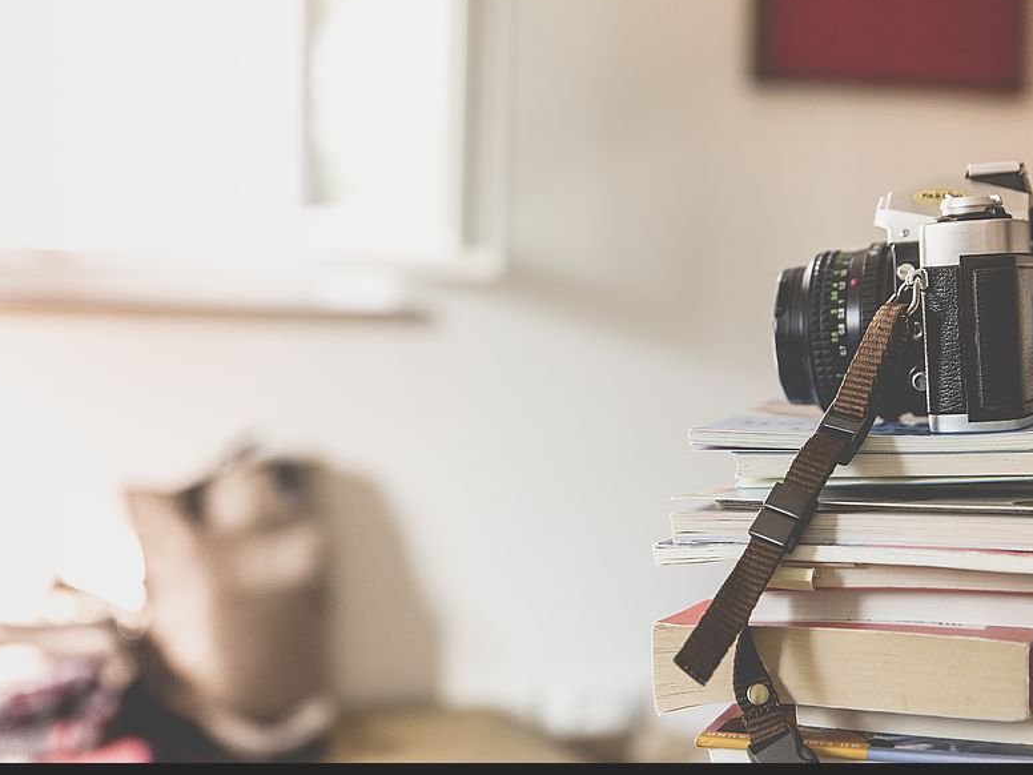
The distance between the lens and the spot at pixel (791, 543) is 63.6 cm.
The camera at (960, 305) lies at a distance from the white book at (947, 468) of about 6.7 cm.
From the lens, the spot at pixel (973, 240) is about 67.8 cm away.
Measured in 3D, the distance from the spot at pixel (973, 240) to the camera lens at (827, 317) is 6.3 cm.
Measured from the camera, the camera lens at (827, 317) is 70.4 cm away.
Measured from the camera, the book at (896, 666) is 62.8 cm away.
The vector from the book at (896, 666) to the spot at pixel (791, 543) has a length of 5.6 cm.
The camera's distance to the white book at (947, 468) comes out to 65.1 cm.
